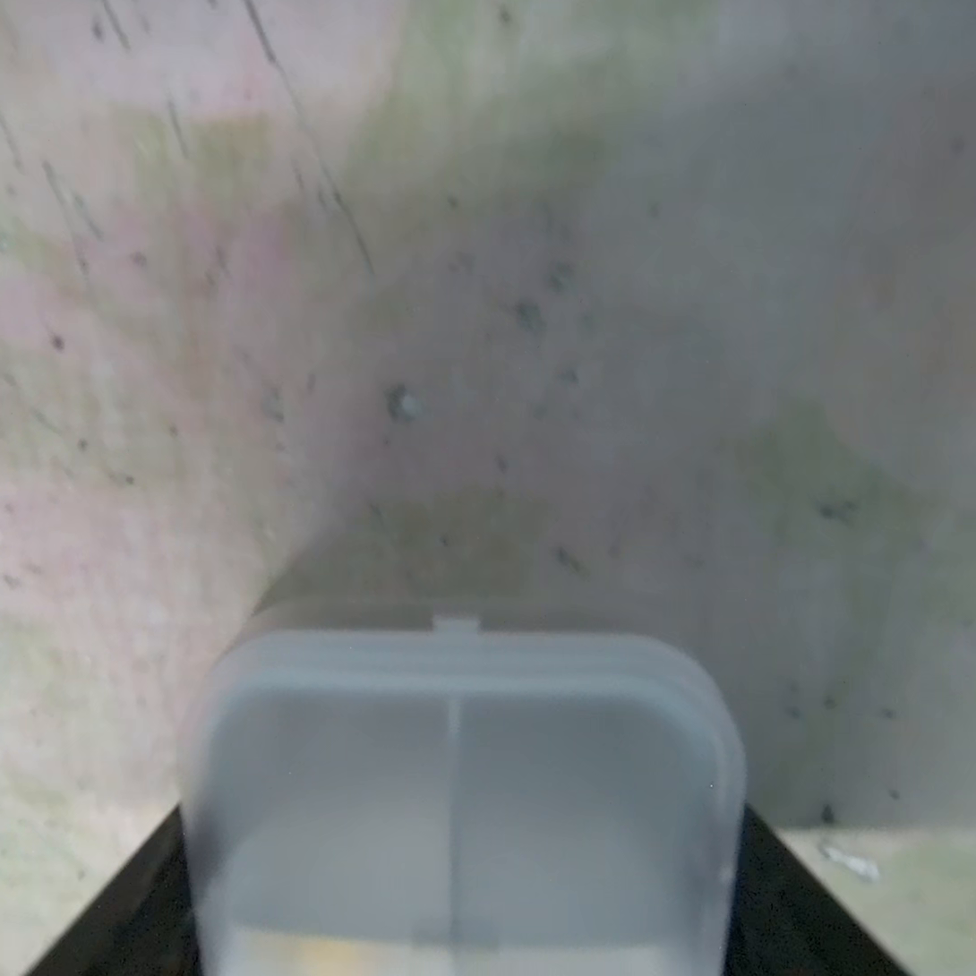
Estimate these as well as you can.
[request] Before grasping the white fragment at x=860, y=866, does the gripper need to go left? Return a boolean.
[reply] False
